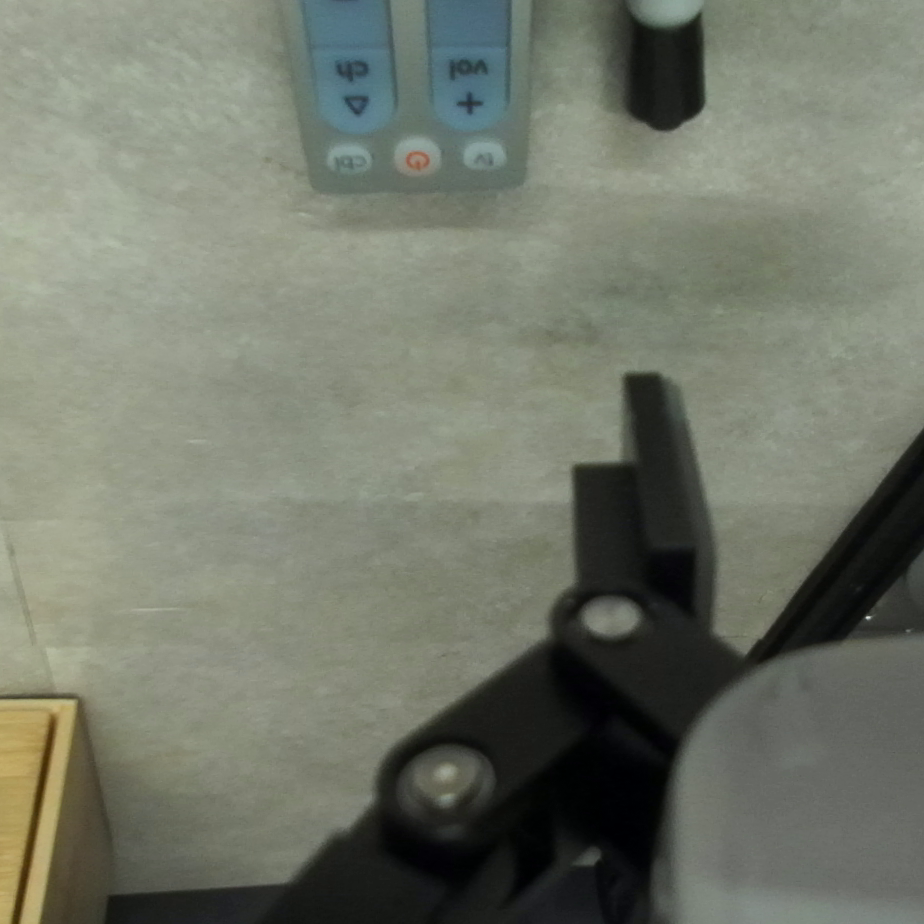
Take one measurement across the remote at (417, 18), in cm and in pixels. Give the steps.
Physical size ≈ 4.6 cm
Edge pixels: (281, 18), (530, 18)
Apparent size = 530 - 281 = 249 px
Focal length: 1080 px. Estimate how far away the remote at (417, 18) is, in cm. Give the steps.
Distance from the camera = focal length · physical size / apparent size = 1080 · 4.6 / 249 = 20.0 cm
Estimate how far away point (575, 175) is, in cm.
26.3
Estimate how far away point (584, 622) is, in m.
0.106
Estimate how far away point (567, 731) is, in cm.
10.0
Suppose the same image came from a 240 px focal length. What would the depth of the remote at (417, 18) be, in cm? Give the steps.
Distance from the camera = focal length · physical size / apparent size = 240 · 4.6 / 249 = 4.4 cm
